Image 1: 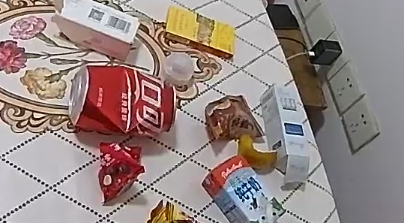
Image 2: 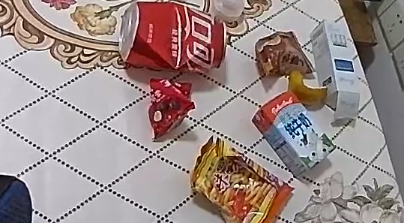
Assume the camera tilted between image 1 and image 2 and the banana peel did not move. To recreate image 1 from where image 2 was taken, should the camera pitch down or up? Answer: up
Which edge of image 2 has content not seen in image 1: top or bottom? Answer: bottom
